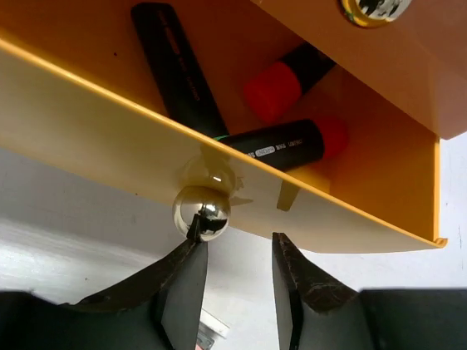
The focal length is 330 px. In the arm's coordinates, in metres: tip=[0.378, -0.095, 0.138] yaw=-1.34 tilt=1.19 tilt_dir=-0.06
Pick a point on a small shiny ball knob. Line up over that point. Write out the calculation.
Small shiny ball knob: at (202, 208)
Where the gripper would land: (149, 253)
Gap right in the image: about -0.027 m, ignoring height (the point only appears right of the landing spot because of the viewpoint)
Gap up in the image: about 0.009 m
Image right, in the arm's axes = (cos(yaw), sin(yaw)) = (cos(-1.34), sin(-1.34)) = (0.229, -0.973)
Image up, in the arm's axes = (-sin(yaw), cos(yaw)) = (0.973, 0.229)
Move = gap right * image right + gap up * image up = -0.027 * (0.229, -0.973) + 0.009 * (0.973, 0.229) = (0.003, 0.028) m
New position = tip + move = (0.378, -0.095) + (0.003, 0.028) = (0.381, -0.067) m
Length of the move = sqrt(0.003^2 + 0.028^2) = 0.028 m
Lined up before moving (within 0.02 m)? 0.028 >= 0.02, so no
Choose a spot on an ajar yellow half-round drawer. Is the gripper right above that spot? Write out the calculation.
Ajar yellow half-round drawer: at (76, 105)
Where the gripper would land: (149, 253)
Gap right in the image: about -0.073 m
Gap up in the image: about 0.029 m
Image right, in the arm's axes = (cos(yaw), sin(yaw)) = (cos(-1.34), sin(-1.34)) = (0.229, -0.973)
Image up, in the arm's axes = (-sin(yaw), cos(yaw)) = (0.973, 0.229)
Move = gap right * image right + gap up * image up = -0.073 * (0.229, -0.973) + 0.029 * (0.973, 0.229) = (0.011, 0.078) m
New position = tip + move = (0.378, -0.095) + (0.011, 0.078) = (0.389, -0.017) m
Length of the move = sqrt(0.011^2 + 0.078^2) = 0.079 m
Lined up (within 0.02 m)? 0.079 >= 0.02, so no
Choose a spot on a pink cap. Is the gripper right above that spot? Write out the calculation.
Pink cap: at (274, 91)
Where the gripper would land: (149, 253)
Gap right in the image: about 0.027 m
Gap up in the image: about 0.087 m
Image right, in the arm's axes = (cos(yaw), sin(yaw)) = (cos(-1.34), sin(-1.34)) = (0.229, -0.973)
Image up, in the arm's axes = (-sin(yaw), cos(yaw)) = (0.973, 0.229)
Move = gap right * image right + gap up * image up = 0.027 * (0.229, -0.973) + 0.087 * (0.973, 0.229) = (0.091, -0.006) m
New position = tip + move = (0.378, -0.095) + (0.091, -0.006) = (0.469, -0.101) m
Length of the move = sqrt(0.091^2 + (-0.006)^2) = 0.091 m
Lined up (within 0.02 m)? 0.091 >= 0.02, so no
